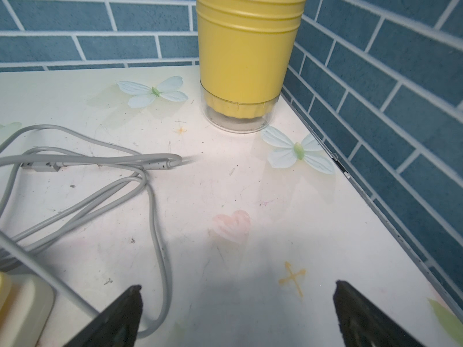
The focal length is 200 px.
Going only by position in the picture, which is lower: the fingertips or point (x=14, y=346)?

Point (x=14, y=346)

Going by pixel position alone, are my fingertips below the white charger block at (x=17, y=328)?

No

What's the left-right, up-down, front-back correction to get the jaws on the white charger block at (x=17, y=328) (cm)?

Left by 11.9cm, then down by 2.7cm, then back by 0.2cm

